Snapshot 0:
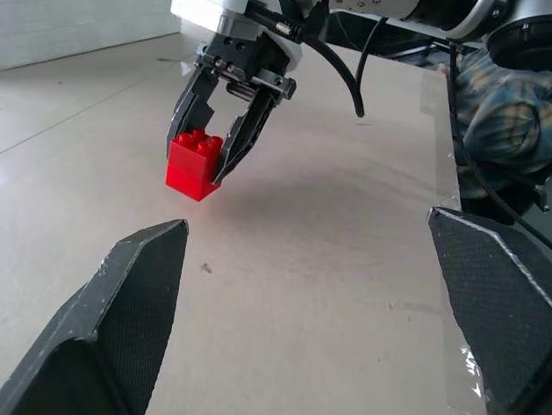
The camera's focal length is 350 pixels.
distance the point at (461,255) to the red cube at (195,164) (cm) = 20
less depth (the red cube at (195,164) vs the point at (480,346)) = point at (480,346)
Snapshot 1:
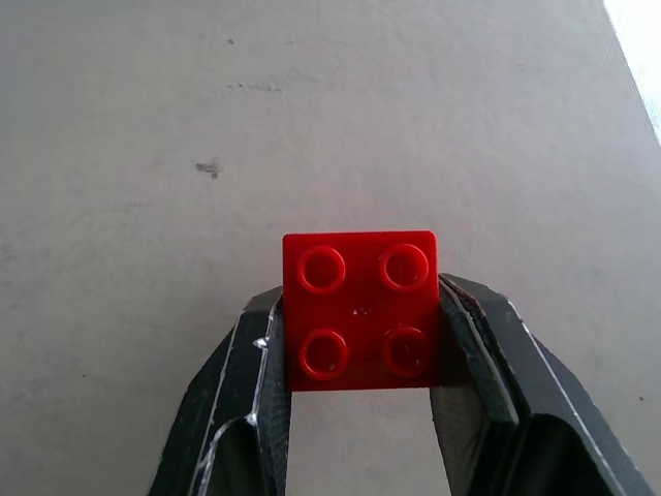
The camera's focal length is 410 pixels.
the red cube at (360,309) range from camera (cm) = 8
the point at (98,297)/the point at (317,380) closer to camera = point at (317,380)
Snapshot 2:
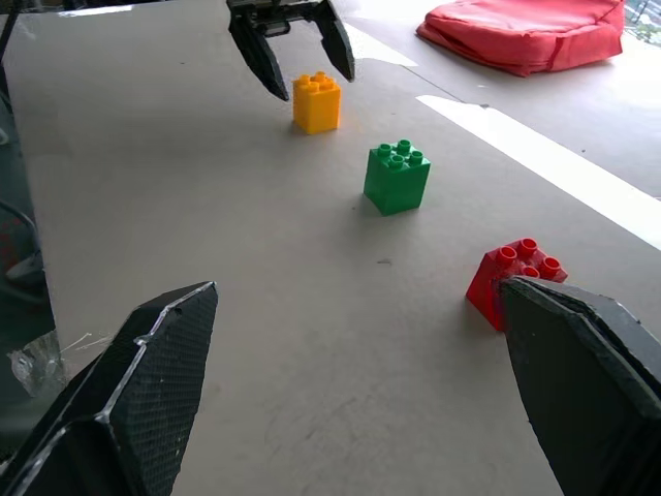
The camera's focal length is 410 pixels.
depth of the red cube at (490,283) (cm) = 21
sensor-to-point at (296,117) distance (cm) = 36
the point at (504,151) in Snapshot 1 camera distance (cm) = 15
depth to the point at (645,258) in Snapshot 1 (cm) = 14
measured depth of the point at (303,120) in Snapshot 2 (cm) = 35
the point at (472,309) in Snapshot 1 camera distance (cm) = 7
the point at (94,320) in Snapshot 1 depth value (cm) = 12
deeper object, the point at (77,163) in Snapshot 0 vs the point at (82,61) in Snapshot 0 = point at (82,61) in Snapshot 0
